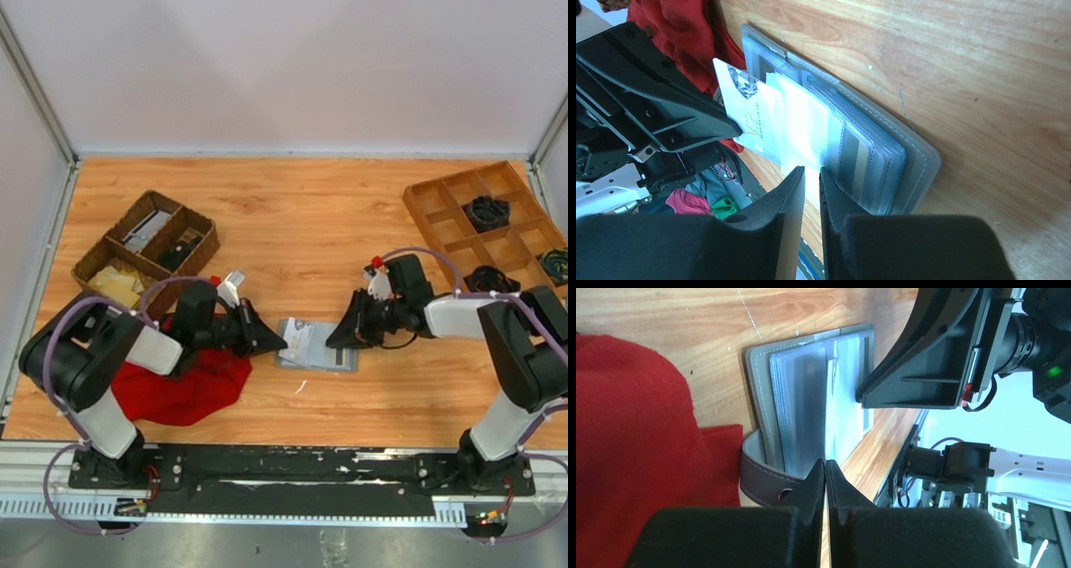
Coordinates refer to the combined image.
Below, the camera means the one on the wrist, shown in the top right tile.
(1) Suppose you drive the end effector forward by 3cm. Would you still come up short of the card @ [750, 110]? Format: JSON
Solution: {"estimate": true}
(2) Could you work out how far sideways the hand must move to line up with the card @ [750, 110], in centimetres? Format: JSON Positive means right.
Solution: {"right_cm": -4.4}
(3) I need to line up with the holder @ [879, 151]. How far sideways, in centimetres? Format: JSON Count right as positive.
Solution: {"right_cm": 2.9}
